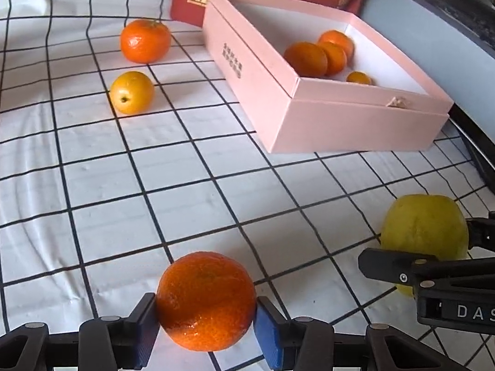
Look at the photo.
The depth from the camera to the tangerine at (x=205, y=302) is 0.129 m.
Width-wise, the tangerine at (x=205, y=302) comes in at 0.040 m.
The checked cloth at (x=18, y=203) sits 0.192 m from the camera.
